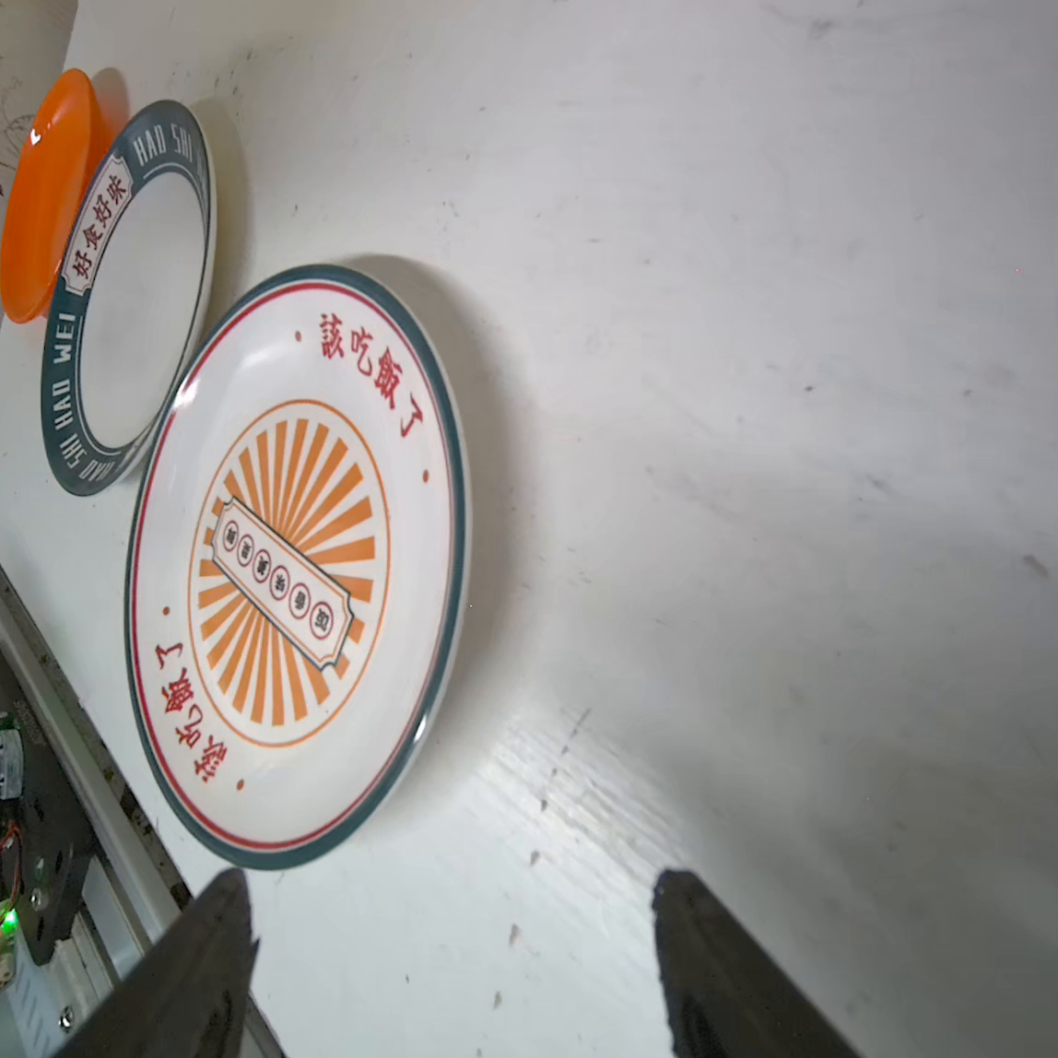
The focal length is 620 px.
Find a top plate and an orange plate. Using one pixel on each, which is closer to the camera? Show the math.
Top plate: pixel (136, 259), depth ≈ 32.2 cm
Orange plate: pixel (69, 140), depth ≈ 39.4 cm
Comparison: 32.2 < 39.4
Closer to the camera: top plate
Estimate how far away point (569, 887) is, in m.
0.14
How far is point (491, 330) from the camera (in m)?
0.17
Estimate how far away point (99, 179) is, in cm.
33.6
